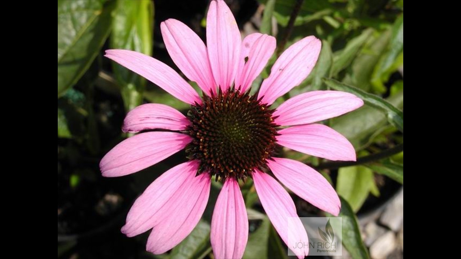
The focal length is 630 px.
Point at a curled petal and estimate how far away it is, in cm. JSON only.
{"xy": [316, 107], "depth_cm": 23.9}
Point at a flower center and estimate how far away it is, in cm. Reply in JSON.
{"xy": [231, 134], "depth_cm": 24.3}
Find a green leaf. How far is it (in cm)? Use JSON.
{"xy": [372, 102], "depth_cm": 24.7}
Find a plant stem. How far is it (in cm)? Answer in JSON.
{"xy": [362, 158], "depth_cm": 26.9}
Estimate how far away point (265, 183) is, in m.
0.243
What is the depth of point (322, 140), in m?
0.237
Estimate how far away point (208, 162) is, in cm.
24.1
